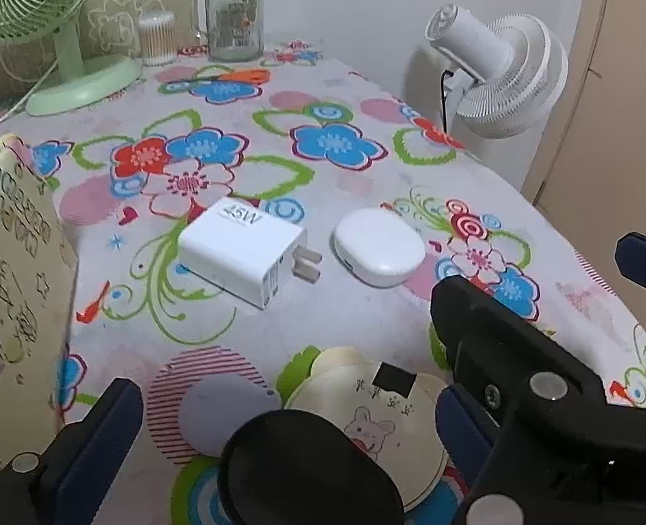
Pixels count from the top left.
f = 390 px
Question: Guess how far the point at x=186, y=98 is from the lens.
(A) 38.2 centimeters
(B) 26.6 centimeters
Answer: (A) 38.2 centimeters

Question: Distance of the point at x=186, y=98 relative to the point at x=534, y=346?
(A) 41.8 centimeters
(B) 68.7 centimeters
Answer: (A) 41.8 centimeters

Question: Which of the two, the point at x=112, y=460 or the point at x=462, y=31, is further from the camera?
(A) the point at x=462, y=31
(B) the point at x=112, y=460
Answer: (A) the point at x=462, y=31

Question: In this picture, how far from the camera is the point at x=457, y=305?
(A) 4.5 centimeters
(B) 2.3 centimeters
(C) 8.9 centimeters
(D) 17.8 centimeters
Answer: (C) 8.9 centimeters

Question: What's the distance to the point at x=544, y=108 from the camera position?
(A) 100.1 centimeters
(B) 175.5 centimeters
(C) 57.0 centimeters
(D) 32.5 centimeters
Answer: (C) 57.0 centimeters

Question: Which is nearer in depth, the point at x=389, y=67 or the point at x=534, y=346?
(A) the point at x=534, y=346
(B) the point at x=389, y=67
Answer: (A) the point at x=534, y=346

